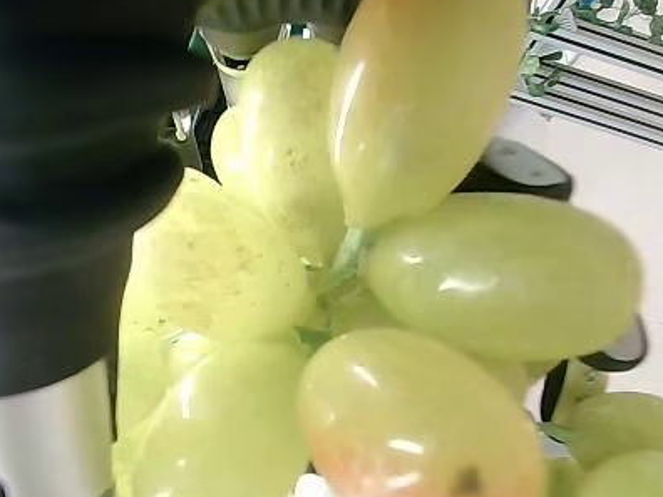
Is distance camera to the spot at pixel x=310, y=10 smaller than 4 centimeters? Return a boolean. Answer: False
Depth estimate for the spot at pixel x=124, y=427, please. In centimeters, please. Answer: Around 9.6 centimeters.
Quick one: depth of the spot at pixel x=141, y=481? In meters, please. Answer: Around 0.083 meters.
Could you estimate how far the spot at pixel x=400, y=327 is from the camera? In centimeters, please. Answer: Around 8.8 centimeters.
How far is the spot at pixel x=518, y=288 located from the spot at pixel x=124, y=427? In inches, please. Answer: Around 2.9 inches.
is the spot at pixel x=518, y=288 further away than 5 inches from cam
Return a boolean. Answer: False
